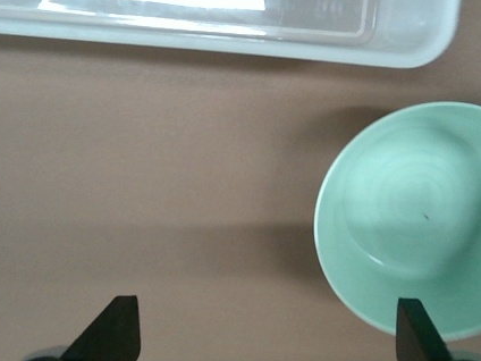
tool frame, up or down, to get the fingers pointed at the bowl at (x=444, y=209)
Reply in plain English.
In gripper coordinates, the vertical direction toward the bowl at (x=444, y=209) is up.
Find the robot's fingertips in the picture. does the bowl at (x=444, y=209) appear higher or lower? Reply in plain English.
In the picture, the bowl at (x=444, y=209) appears higher than the robot's fingertips.
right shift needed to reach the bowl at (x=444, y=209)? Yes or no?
Yes.
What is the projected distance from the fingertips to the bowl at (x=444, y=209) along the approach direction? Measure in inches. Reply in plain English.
Counting only the direction the gripper points, the bowl at (x=444, y=209) is ahead of the jaw tips by 3.7 inches.
